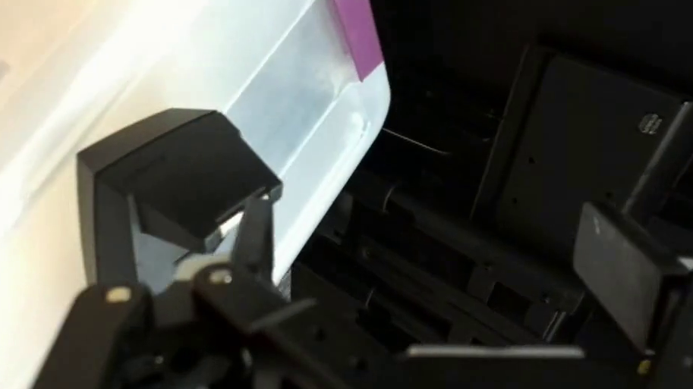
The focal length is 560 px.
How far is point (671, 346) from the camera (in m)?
0.088
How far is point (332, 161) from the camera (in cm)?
42.9
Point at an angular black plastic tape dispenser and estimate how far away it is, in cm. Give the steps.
Location: (174, 174)
Opposite edges: (80, 222), (256, 155)
Apparent size = √((256 − 80)² + (222 − 155)²) = 188 px
Real size ≈ 7.3 cm
Distance from the camera = focal length × real size / apparent size = 560 × 7.3 / 188 = 21.7 cm
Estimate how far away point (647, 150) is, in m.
0.600
